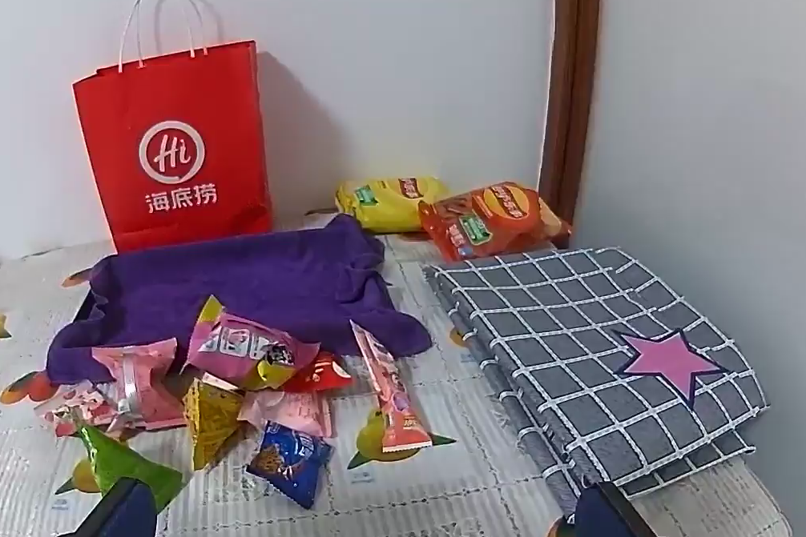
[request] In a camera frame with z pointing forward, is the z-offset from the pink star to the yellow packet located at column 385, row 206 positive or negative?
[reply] positive
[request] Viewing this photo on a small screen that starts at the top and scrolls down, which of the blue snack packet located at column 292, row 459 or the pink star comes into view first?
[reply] the pink star
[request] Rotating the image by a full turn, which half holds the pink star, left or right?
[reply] right
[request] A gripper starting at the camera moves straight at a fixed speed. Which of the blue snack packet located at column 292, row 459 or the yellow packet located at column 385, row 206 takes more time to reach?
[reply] the yellow packet
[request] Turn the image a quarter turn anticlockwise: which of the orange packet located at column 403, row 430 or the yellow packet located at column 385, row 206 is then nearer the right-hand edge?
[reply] the orange packet
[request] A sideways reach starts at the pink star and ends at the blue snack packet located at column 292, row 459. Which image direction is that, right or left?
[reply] left
